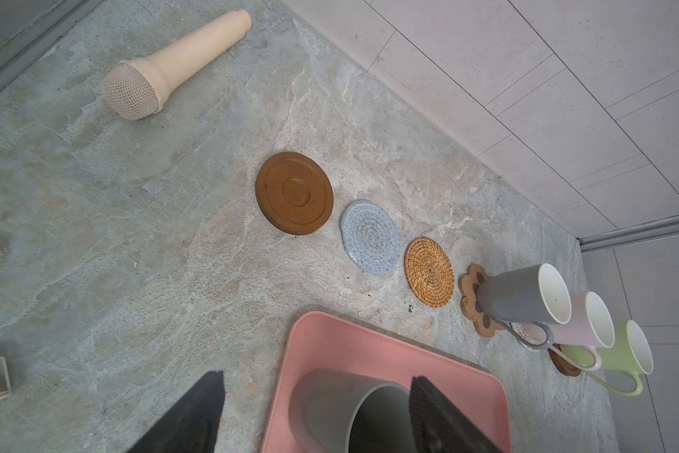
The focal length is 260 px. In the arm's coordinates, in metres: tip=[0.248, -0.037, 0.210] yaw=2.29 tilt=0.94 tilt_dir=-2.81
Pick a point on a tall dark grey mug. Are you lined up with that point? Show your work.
Tall dark grey mug: at (523, 296)
Going straight down, the gripper lands at: (225, 355)
Gap right in the picture: about 0.400 m
Gap up in the picture: about 0.071 m
Picture right, in the arm's axes = (cos(yaw), sin(yaw)) = (cos(2.29), sin(2.29)) = (-0.659, 0.752)
Picture up, in the arm's axes = (-sin(yaw), cos(yaw)) = (-0.752, -0.659)
Move = gap right * picture right + gap up * picture up = 0.400 * (-0.659, 0.752) + 0.071 * (-0.752, -0.659) = (-0.317, 0.254) m
Target = tip + move = (0.248, -0.037) + (-0.317, 0.254) = (-0.069, 0.217) m
Distance to move = sqrt((-0.317)^2 + 0.254^2) = 0.406 m
Lined up (within 0.02 m)? 0.406 >= 0.02, so no
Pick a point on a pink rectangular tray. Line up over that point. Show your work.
Pink rectangular tray: at (328, 343)
Going straight down, the gripper lands at: (225, 355)
Gap right in the picture: about 0.116 m
Gap up in the picture: about 0.010 m
Picture right, in the arm's axes = (cos(yaw), sin(yaw)) = (cos(2.29), sin(2.29)) = (-0.659, 0.752)
Picture up, in the arm's axes = (-sin(yaw), cos(yaw)) = (-0.752, -0.659)
Move = gap right * picture right + gap up * picture up = 0.116 * (-0.659, 0.752) + 0.010 * (-0.752, -0.659) = (-0.084, 0.081) m
Target = tip + move = (0.248, -0.037) + (-0.084, 0.081) = (0.164, 0.044) m
Distance to move = sqrt((-0.084)^2 + 0.081^2) = 0.117 m
Lined up to begin with (within 0.02 m)? 0.117 >= 0.02, so no
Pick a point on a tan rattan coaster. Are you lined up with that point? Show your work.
Tan rattan coaster: at (429, 273)
Going straight down, the gripper lands at: (225, 355)
Gap right in the picture: about 0.302 m
Gap up in the picture: about 0.108 m
Picture right, in the arm's axes = (cos(yaw), sin(yaw)) = (cos(2.29), sin(2.29)) = (-0.659, 0.752)
Picture up, in the arm's axes = (-sin(yaw), cos(yaw)) = (-0.752, -0.659)
Move = gap right * picture right + gap up * picture up = 0.302 * (-0.659, 0.752) + 0.108 * (-0.752, -0.659) = (-0.280, 0.156) m
Target = tip + move = (0.248, -0.037) + (-0.280, 0.156) = (-0.032, 0.119) m
Distance to move = sqrt((-0.280)^2 + 0.156^2) = 0.321 m
Lined up (within 0.02 m)? 0.321 >= 0.02, so no
